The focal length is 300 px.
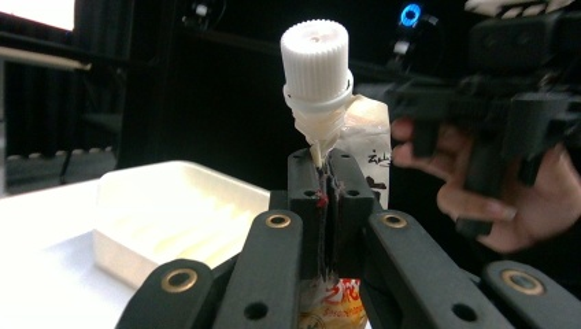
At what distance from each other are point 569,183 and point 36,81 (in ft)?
7.655

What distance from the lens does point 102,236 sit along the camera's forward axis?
0.917 feet

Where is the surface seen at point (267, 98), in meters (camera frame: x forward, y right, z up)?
(0.974, -0.075, 0.218)

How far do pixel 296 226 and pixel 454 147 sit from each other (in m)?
0.204

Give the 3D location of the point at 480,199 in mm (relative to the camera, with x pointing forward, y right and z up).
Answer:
(210, 134, -25)

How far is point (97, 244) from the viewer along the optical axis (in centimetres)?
28.7

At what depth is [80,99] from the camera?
1.939 meters

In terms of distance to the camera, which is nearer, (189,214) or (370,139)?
(370,139)

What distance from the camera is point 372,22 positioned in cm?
84.8

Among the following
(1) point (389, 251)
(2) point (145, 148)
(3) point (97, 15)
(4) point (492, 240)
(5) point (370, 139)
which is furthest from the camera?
(3) point (97, 15)

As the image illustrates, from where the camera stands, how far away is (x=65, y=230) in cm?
34.4

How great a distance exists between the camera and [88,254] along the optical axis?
317 mm

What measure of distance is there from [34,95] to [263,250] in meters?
2.309

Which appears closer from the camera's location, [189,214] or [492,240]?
[492,240]

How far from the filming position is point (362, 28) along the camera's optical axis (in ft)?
2.824

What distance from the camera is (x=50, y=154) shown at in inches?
74.87

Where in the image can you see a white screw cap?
[315,62]

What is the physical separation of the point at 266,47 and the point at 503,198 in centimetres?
74.3
